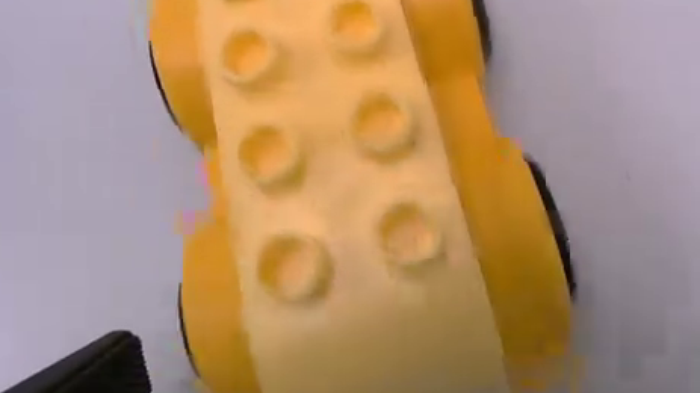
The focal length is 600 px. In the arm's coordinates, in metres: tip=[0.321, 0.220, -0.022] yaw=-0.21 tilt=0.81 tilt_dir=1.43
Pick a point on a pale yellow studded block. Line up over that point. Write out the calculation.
Pale yellow studded block: at (321, 139)
Going straight down, the gripper lands at: (430, 362)
Offset right in the picture ≈ -0.013 m
Offset up in the picture ≈ 0.029 m
Picture right, in the arm's axes = (cos(yaw), sin(yaw)) = (cos(-0.21), sin(-0.21)) = (0.978, -0.208)
Picture up, in the arm's axes = (-sin(yaw), cos(yaw)) = (0.208, 0.978)
Move = offset right × picture right + offset up × picture up = -0.013 × (0.978, -0.208) + 0.029 × (0.208, 0.978) = (-0.007, 0.031) m
Target = tip + move = (0.321, 0.220) + (-0.007, 0.031) = (0.314, 0.251) m
Length of the move = √((-0.007)² + 0.031²) = 0.032 m
Already lined up (within 0.02 m)? 0.032 ≥ 0.02, so no
